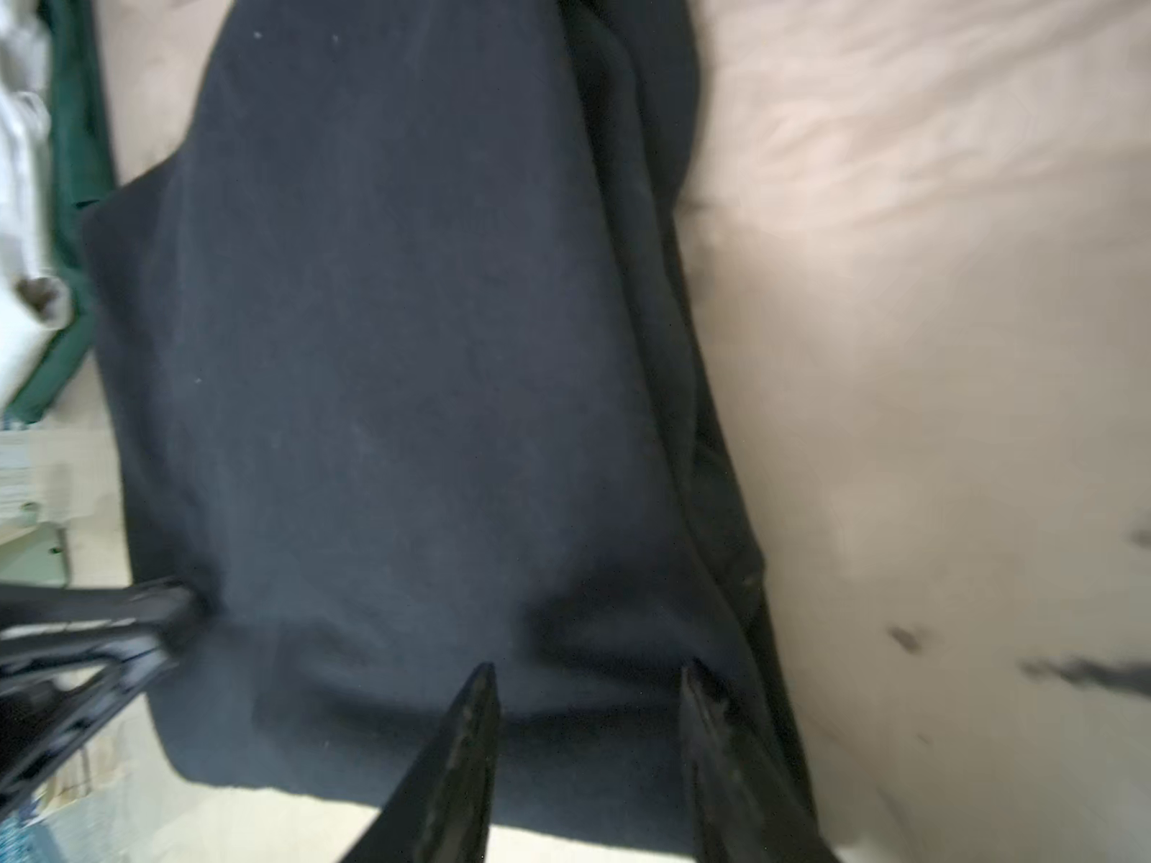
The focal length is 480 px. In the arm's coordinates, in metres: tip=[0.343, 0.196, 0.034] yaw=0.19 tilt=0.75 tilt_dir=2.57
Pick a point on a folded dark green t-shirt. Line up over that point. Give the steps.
Folded dark green t-shirt: at (75, 135)
Spot straight below the gripper: (613, 682)
Offset right in the image ≈ -0.377 m
Offset up in the image ≈ 0.224 m
Image right, in the arm's axes = (cos(yaw), sin(yaw)) = (cos(0.19), sin(0.19)) = (0.982, 0.189)
Image up, in the arm's axes = (-sin(yaw), cos(yaw)) = (-0.189, 0.982)
Move = offset right × image right + offset up × image up = -0.377 × (0.982, 0.189) + 0.224 × (-0.189, 0.982) = (-0.413, 0.149) m
New position = tip + move = (0.343, 0.196) + (-0.413, 0.149) = (-0.070, 0.345) m
Length of the move = √((-0.413)² + 0.149²) = 0.439 m
Already lined up (within 0.02 m)? 0.439 ≥ 0.02, so no
